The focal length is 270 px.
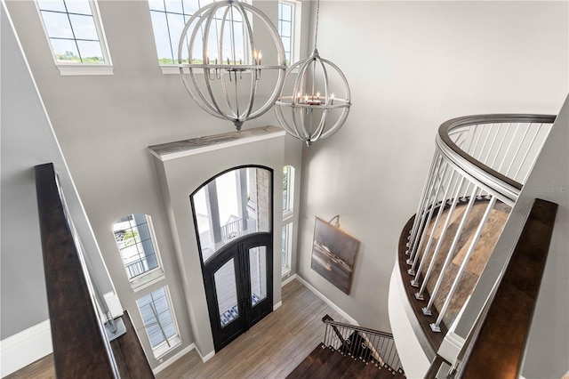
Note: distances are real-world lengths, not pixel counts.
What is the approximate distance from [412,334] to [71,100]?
3.91 metres

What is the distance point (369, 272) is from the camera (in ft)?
17.1

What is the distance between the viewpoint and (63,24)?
2.93 meters

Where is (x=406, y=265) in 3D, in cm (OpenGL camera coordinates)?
(99, -62, -221)

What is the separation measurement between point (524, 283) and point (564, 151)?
0.59m

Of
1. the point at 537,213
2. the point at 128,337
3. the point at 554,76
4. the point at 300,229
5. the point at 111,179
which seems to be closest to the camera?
the point at 537,213

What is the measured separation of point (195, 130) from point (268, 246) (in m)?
2.72

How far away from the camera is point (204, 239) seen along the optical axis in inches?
193

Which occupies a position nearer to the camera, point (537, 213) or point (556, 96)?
point (537, 213)

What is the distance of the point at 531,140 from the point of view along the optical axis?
290cm

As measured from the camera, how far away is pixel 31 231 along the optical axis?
1791 millimetres

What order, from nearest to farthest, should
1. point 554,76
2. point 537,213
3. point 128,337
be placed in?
point 537,213 < point 128,337 < point 554,76

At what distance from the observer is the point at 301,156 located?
5953mm

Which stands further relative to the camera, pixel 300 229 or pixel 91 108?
pixel 300 229

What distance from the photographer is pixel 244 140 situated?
418cm

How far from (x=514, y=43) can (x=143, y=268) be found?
5.72 meters

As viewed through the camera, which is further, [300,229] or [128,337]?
[300,229]

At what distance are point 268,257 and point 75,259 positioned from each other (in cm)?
501

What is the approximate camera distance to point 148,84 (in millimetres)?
3447

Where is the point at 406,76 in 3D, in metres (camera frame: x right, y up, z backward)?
(1.73, 1.60, -3.86)

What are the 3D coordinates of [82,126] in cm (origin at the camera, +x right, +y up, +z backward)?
(-232, 72, -313)

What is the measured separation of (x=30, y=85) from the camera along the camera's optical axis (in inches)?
61.0

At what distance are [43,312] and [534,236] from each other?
9.59 ft
